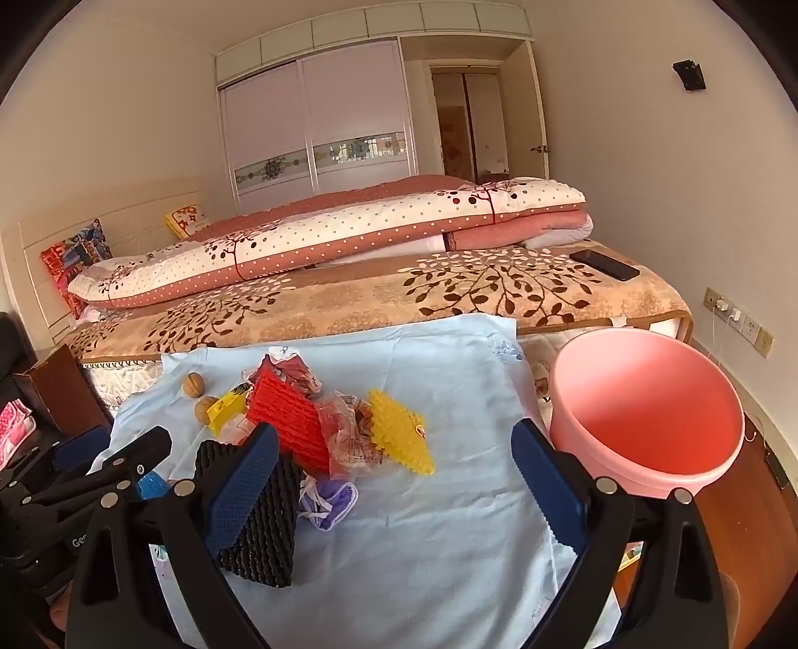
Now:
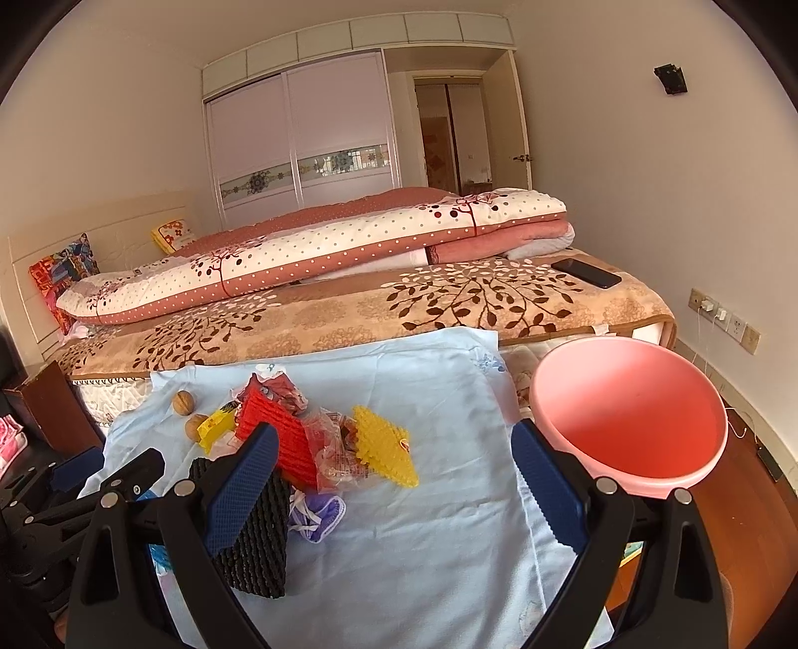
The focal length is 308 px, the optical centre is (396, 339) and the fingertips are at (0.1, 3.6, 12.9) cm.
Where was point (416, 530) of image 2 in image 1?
[430, 519]
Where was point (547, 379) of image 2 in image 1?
[566, 369]
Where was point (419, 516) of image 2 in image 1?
[434, 505]
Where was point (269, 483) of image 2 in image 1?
[278, 468]
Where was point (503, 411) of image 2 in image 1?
[521, 400]
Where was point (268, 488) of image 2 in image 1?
[278, 473]
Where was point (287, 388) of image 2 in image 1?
[300, 370]
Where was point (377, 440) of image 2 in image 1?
[393, 425]
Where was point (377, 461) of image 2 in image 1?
[393, 447]
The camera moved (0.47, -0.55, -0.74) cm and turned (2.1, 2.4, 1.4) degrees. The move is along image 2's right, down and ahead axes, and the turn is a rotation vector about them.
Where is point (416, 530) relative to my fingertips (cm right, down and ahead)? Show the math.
Same point in image 1: (430, 519)
Lens distortion: too large to triangulate
Depth by eye ≈ 19.2 cm
Right of the camera ≈ 1.5 cm
Down from the camera ≈ 13.8 cm
From the fingertips = (right, down, depth) − fingertips = (1.5, 13.8, 19.2) − (0.1, 3.6, 12.9) = (1.4, 10.2, 6.3) cm
Is that point where the fingertips would close? no
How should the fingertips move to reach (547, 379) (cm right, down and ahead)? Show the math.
Same point in image 1: (566, 369)
Lens distortion: too large to triangulate
Depth by eye ≈ 29.5 cm
Right of the camera ≈ 16.0 cm
Down from the camera ≈ 4.2 cm
From the fingertips = (right, down, depth) − fingertips = (16.0, 4.2, 29.5) − (0.1, 3.6, 12.9) = (15.9, 0.6, 16.6) cm
Is that point where the fingertips would close? no
